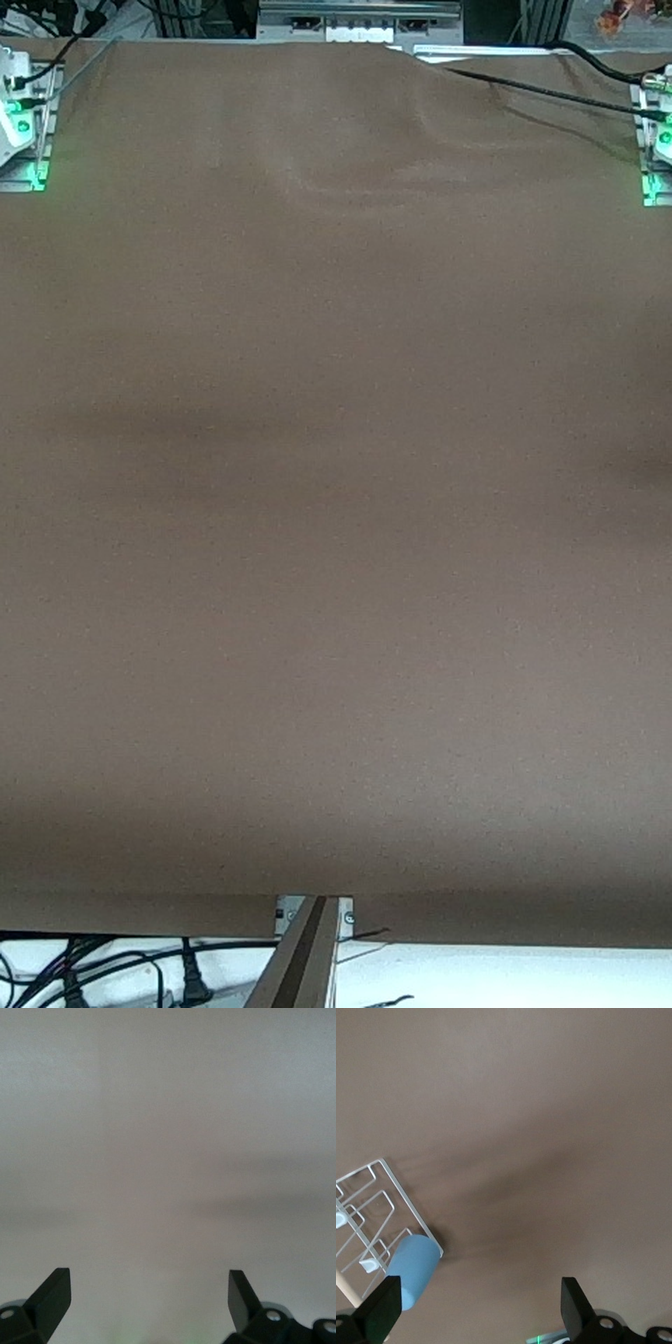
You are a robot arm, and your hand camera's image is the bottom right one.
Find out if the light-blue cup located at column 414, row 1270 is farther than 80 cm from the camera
No.
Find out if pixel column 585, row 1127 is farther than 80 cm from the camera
No.
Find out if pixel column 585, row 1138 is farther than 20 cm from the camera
Yes.
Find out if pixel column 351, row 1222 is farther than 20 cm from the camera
Yes.
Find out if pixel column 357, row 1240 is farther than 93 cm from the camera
No.
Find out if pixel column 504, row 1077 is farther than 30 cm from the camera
Yes.
